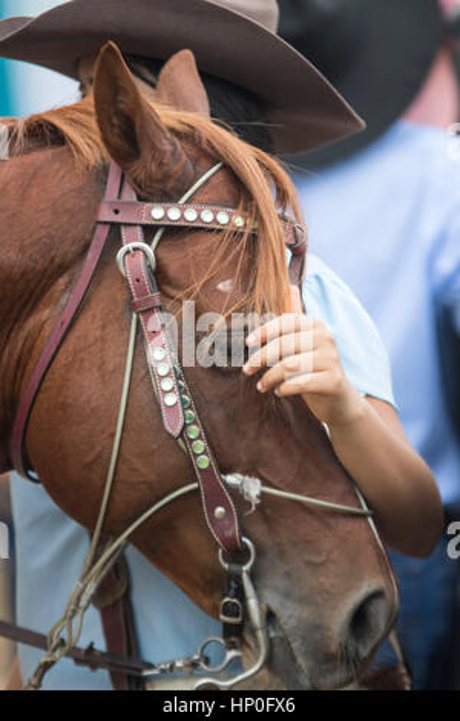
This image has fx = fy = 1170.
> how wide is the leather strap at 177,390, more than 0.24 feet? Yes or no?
No.
